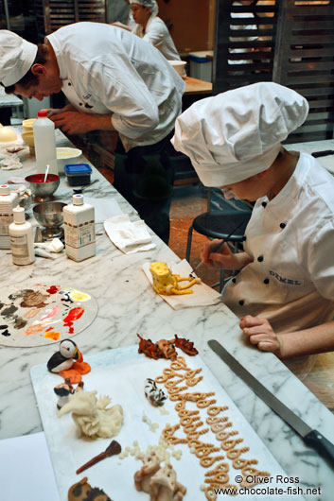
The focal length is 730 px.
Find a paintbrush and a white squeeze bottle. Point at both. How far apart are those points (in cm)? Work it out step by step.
Paintbrush: at (220, 244), depth ≈ 194.3 cm
White squeeze bottle: at (79, 229), depth ≈ 180.0 cm
Offset across the image ≈ 36.2 cm
Depth offset = 194.3 − 180.0 = 14.3 cm
Distance = √(offset across the image² + depth offset²) = √(36.2² + 14.3²) = 38.9 cm
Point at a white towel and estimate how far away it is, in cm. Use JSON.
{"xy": [129, 234], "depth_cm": 195.2}
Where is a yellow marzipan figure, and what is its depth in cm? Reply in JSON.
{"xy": [170, 280], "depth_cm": 169.2}
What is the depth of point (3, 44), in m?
2.391
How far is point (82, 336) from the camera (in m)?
1.548
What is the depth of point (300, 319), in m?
1.818
